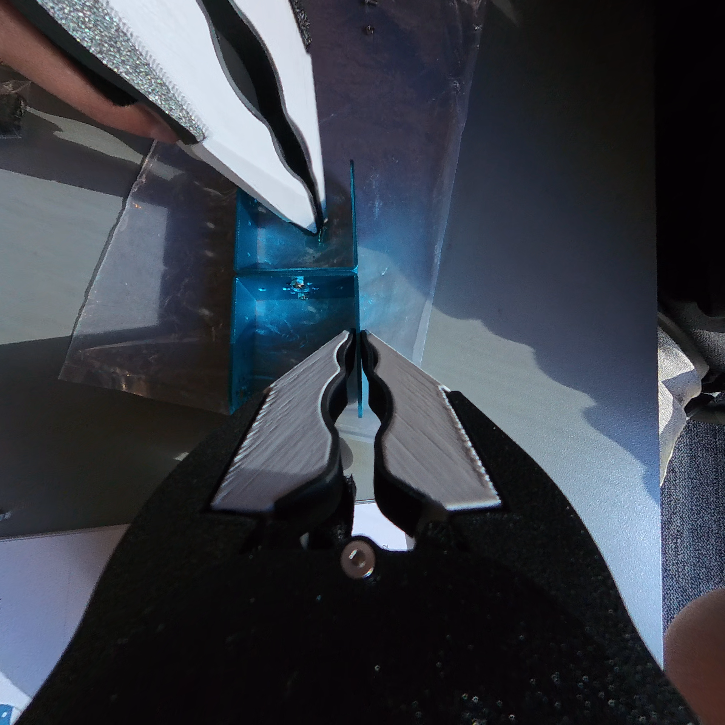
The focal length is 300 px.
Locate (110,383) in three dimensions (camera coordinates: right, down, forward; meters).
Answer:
(-0.126, 0.010, 0.152)

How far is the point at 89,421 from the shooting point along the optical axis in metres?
0.15

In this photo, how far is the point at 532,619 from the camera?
0.04 meters

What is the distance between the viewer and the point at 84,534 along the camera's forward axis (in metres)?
0.14

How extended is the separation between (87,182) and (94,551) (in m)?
0.19

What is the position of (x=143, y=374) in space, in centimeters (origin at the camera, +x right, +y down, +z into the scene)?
(-11.0, 0.6, 15.3)

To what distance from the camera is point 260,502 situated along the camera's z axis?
6.4 centimetres

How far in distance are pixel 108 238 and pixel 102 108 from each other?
0.08 m

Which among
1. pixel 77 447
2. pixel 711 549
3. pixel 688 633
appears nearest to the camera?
pixel 688 633

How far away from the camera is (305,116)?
12.8 centimetres

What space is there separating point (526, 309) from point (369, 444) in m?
0.11

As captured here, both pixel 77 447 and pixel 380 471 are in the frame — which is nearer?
pixel 380 471

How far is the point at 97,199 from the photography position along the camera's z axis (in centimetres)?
17.1

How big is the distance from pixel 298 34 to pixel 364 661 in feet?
0.60

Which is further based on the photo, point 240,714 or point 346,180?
point 346,180

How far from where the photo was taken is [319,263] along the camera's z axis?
6.46 inches

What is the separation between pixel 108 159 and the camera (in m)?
0.18

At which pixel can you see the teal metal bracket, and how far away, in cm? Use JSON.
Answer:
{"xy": [294, 310], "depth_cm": 15.7}
